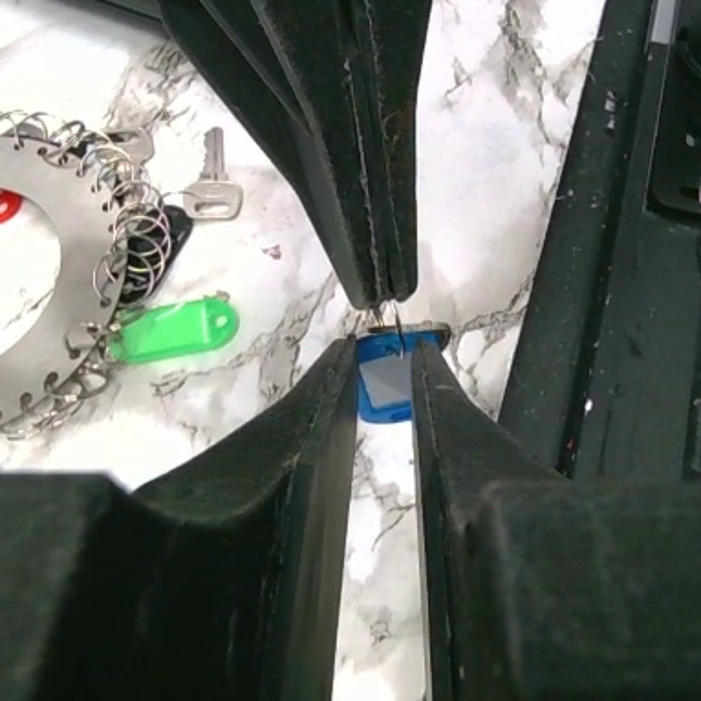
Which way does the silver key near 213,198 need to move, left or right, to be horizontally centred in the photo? right
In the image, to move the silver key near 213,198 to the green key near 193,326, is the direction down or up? down
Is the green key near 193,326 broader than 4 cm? nope
